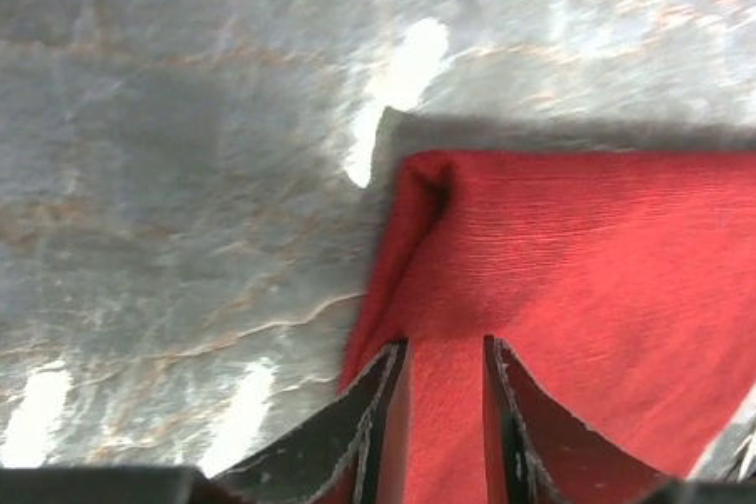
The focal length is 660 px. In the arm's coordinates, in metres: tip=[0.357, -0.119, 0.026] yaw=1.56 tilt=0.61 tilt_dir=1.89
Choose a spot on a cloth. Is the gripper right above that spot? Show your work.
Cloth: pixel (648, 279)
Where the gripper would land: (420, 328)
Offset right in the image ≈ 0.083 m
Offset up in the image ≈ -0.025 m, ignoring height (the point only appears above the landing spot because of the viewpoint)
Image right, in the arm's axes = (cos(yaw), sin(yaw)) = (cos(1.56), sin(1.56)) = (0.011, 1.000)
Image up, in the arm's axes = (-sin(yaw), cos(yaw)) = (-1.000, 0.011)
Move = offset right × image right + offset up × image up = 0.083 × (0.011, 1.000) + (-0.025) × (-1.000, 0.011) = (0.026, 0.083) m
New position = tip + move = (0.357, -0.119) + (0.026, 0.083) = (0.383, -0.036) m
Length of the move = √(0.026² + 0.083²) = 0.087 m
Lined up (within 0.02 m)? 0.087 ≥ 0.02, so no
